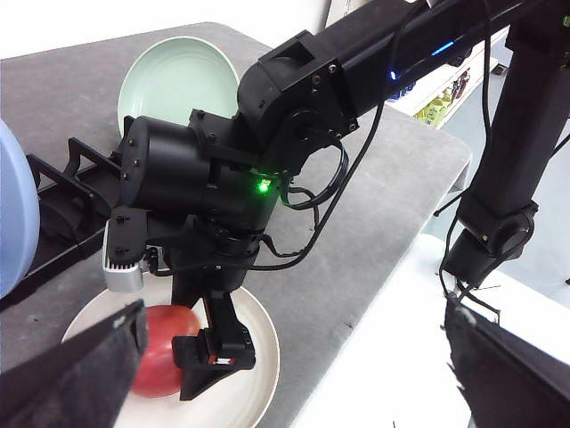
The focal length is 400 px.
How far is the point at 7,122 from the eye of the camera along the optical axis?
620 millimetres

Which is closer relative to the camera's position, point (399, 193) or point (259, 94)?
point (259, 94)

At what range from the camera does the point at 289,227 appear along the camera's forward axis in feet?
1.94

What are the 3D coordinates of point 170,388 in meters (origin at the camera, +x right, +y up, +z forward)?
(-0.109, -0.151, 0.352)

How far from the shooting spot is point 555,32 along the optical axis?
1.105 feet

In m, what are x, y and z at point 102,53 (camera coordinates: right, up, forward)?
(-0.408, 0.338, 0.859)

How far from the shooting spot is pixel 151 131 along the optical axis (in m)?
0.25

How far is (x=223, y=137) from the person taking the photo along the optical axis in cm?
26.4

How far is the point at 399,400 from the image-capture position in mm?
434

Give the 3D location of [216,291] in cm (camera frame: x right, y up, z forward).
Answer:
(-6.7, -6.5, 33.9)

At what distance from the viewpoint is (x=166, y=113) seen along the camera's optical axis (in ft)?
2.00

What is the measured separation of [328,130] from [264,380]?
10.24 inches

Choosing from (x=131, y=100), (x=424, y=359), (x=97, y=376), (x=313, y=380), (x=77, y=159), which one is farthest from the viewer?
(x=131, y=100)

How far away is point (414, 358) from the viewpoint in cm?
47.7

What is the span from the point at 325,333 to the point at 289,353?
0.171 ft

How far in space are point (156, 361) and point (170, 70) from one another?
42.7 centimetres

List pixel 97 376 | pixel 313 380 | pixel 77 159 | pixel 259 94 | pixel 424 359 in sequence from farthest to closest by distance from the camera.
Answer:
1. pixel 77 159
2. pixel 424 359
3. pixel 313 380
4. pixel 259 94
5. pixel 97 376

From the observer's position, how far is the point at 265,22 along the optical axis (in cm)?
138.3

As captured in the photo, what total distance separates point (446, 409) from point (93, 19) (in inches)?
37.97

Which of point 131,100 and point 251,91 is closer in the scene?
point 251,91

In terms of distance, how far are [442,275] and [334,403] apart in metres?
0.27

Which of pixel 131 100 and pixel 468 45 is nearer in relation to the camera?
pixel 468 45

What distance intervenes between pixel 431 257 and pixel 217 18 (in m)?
0.95
